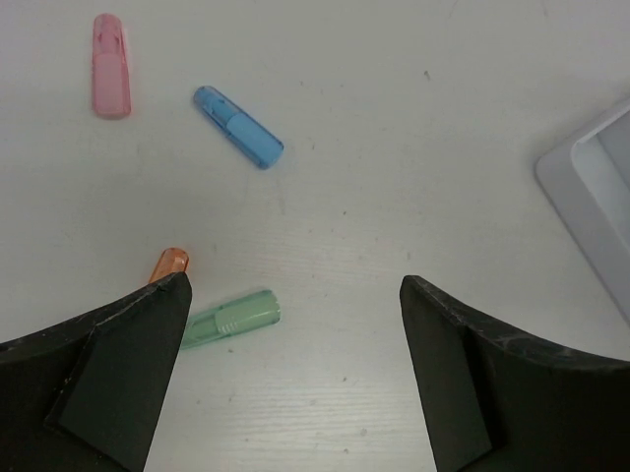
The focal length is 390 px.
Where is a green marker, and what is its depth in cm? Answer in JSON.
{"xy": [257, 310], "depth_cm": 30.2}
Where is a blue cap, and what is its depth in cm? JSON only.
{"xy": [261, 147], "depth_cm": 31.1}
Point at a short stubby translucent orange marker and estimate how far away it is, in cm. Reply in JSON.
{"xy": [173, 260], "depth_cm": 28.9}
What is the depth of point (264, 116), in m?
0.330
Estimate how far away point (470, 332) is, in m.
0.088
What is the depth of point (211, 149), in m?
0.316
